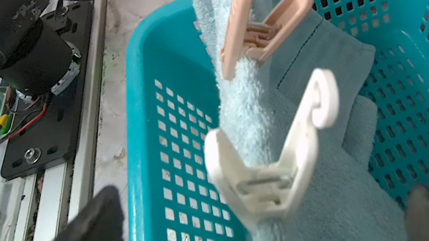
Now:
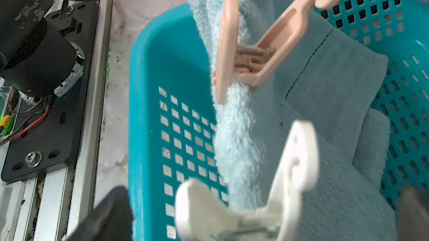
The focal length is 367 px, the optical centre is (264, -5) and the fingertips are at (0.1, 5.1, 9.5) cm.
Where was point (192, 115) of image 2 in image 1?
[188, 107]
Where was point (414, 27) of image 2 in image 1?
[399, 18]
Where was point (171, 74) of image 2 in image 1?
[167, 67]
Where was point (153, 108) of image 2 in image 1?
[149, 99]
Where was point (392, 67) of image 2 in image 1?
[379, 57]
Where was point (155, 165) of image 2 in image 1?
[153, 154]
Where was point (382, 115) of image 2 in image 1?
[370, 101]
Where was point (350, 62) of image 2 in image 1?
[339, 52]
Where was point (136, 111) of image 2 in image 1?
[133, 103]
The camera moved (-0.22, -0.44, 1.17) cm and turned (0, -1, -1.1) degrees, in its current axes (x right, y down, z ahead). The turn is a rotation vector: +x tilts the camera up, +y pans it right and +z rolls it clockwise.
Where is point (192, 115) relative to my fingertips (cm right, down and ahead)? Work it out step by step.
Match in image 1: (188, 107)
Lens distortion: small
Corrected for the turn = (188, 107) rotated by (0, 1, 1.1) degrees = (193, 105)
Shift in y = 105 - 115 = -10 px
Pixels from centre = 105 - (-5) = 110 px
Depth = (focal length * move down - pixels from centre * move ahead) / shift = (367 * (-0.44) - 110 * 1.17) / (-10) = (-161.48 - 128.7) / (-10) = -290.18 / (-10) = 29.0 cm
Right of the camera ~ -5.7 cm
Down from the camera ~ 8.9 cm
Offset = (right, down, depth) - fingertips = (-5.7, 8.9, 29.0) - (0.1, 5.1, 9.5) = (-5.8, 3.8, 19.5) cm
Would the fingertips close on that exact spot? no
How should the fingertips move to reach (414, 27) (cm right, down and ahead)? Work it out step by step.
Match in image 1: (399, 18)
Lens distortion: small
Corrected for the turn = (399, 18) rotated by (0, 1, 1.1) degrees = (406, 21)
Shift in x = 406 - 414 = -8 px, too small to triangulate
Depth by eye ~ 32.6 cm
Right of the camera = (x - centre x) * depth / focal length = (414 - 264) * 32.6 / 367 = 13.3 cm
Down from the camera = (y - centre y) * depth / focal length = (27 - (-5)) * 32.6 / 367 = 2.8 cm
Offset = (right, down, depth) - fingertips = (13.3, 2.8, 32.6) - (0.1, 5.1, 9.5) = (13.2, -2.3, 23.1) cm
Would the fingertips close on that exact spot? no
